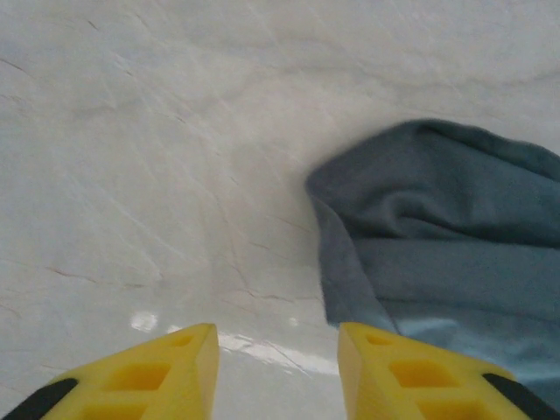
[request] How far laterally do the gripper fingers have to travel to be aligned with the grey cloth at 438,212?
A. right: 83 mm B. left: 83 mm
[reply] A. right: 83 mm
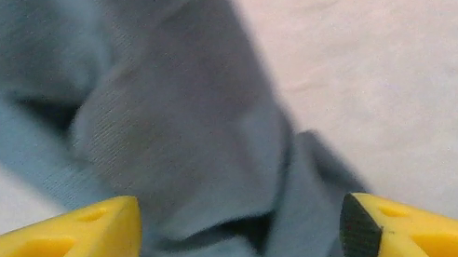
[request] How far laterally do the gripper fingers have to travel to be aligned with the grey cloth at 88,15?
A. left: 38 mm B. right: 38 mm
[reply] A. left: 38 mm
